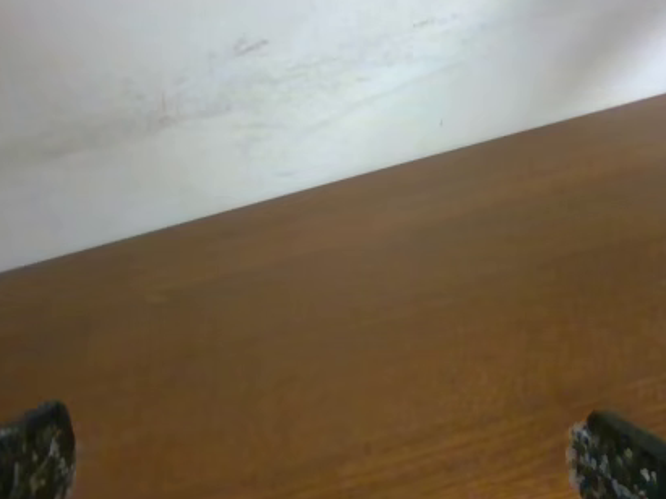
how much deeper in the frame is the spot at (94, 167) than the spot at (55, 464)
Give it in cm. approximately 51.3 centimetres
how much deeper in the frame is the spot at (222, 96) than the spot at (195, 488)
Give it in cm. approximately 26.9 centimetres
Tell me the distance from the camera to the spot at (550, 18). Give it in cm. approximately 55.3 centimetres
